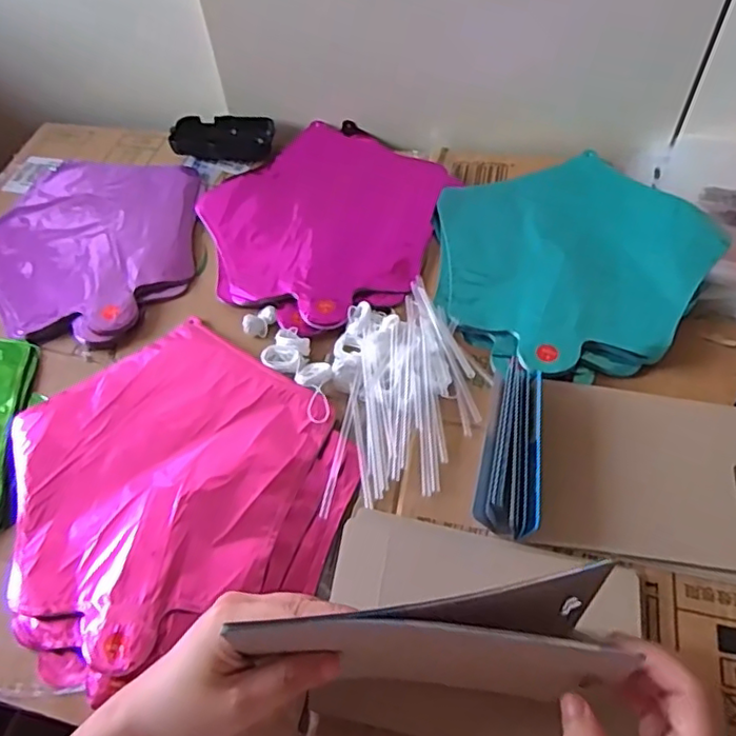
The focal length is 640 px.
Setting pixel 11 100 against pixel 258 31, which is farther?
pixel 11 100

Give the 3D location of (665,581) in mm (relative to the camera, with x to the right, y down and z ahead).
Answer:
(183, 132, 410)

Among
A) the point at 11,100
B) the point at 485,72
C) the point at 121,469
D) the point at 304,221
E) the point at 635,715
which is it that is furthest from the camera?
the point at 11,100

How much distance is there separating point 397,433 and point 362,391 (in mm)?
41

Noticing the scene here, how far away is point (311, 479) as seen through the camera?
1.478 feet

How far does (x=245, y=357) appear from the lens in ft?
1.686

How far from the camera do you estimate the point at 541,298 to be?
1.741 ft

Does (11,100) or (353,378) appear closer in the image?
(353,378)

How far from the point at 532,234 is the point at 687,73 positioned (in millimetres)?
230

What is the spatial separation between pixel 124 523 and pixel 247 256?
0.874 feet

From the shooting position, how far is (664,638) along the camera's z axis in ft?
1.289

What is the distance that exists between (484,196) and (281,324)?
24.1cm

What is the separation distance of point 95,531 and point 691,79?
2.164 feet

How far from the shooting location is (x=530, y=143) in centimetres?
68.9

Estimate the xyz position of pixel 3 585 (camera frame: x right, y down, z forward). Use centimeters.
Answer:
(-24.6, 14.7, 41.5)

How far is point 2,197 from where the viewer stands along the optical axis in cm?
68.4

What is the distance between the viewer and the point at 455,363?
0.492 meters

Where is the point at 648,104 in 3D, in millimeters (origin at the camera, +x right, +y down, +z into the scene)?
(276, -261, 650)

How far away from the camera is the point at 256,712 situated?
0.311 metres

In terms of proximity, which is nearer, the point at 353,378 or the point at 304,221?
the point at 353,378

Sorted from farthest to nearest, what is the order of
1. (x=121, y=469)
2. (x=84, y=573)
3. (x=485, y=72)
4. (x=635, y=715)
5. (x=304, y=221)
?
(x=485, y=72) > (x=304, y=221) > (x=121, y=469) > (x=84, y=573) > (x=635, y=715)

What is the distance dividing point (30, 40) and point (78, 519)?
33.02 inches

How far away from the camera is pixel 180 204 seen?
24.86 inches
